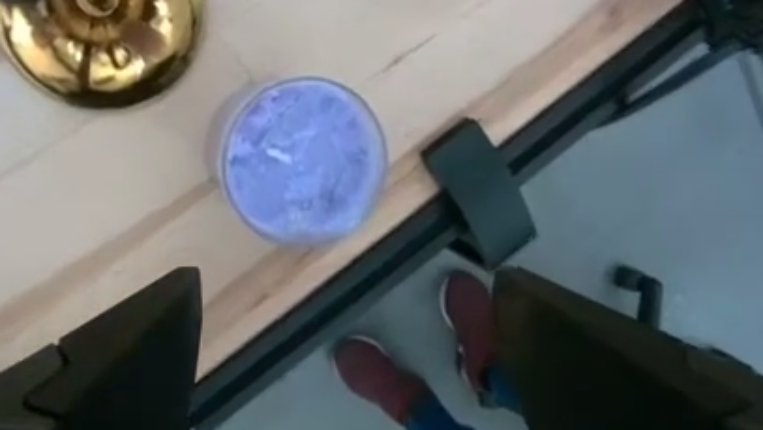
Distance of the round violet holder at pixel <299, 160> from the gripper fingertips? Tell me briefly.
It's 8.3 centimeters.
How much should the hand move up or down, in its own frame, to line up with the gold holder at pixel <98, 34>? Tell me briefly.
Move the gripper 3.7 centimeters up.
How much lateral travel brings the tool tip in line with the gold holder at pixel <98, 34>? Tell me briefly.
7.3 centimeters left, roughly.
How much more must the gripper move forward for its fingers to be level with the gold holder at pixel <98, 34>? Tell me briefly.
I'd say 10.0 centimeters.
